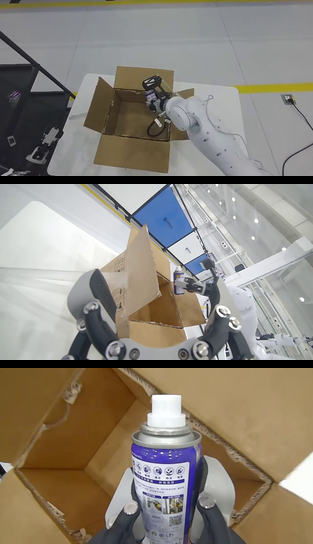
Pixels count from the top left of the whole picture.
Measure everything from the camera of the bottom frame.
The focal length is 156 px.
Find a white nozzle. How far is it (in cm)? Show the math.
Position in the image: (165, 411)
Opposite edges: (166, 394), (166, 427)
Apparent size = 427 − 394 = 33 px
Actual size ≈ 1.8 cm
Distance = focal length × actual size / apparent size = 156 × 1.8 / 33 = 8.5 cm
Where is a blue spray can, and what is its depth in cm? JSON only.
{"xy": [162, 485], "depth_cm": 8.9}
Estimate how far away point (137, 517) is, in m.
0.085
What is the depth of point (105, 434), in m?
0.365
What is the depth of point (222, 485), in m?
0.091
